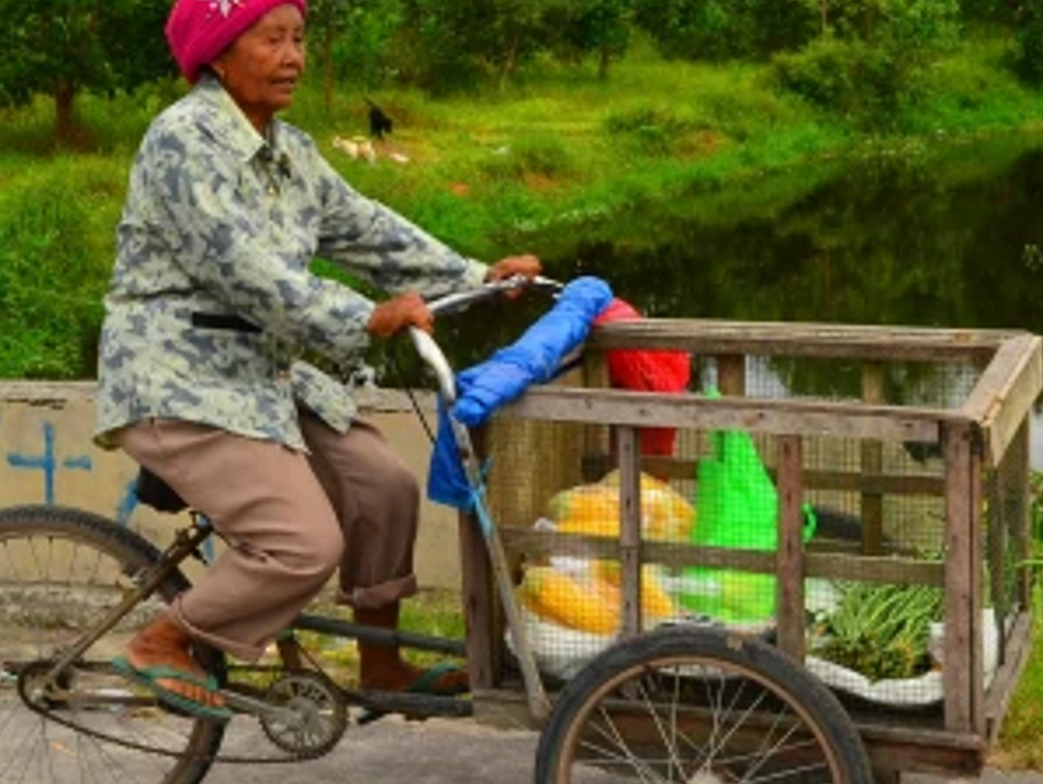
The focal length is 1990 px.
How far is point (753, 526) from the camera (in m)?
3.95
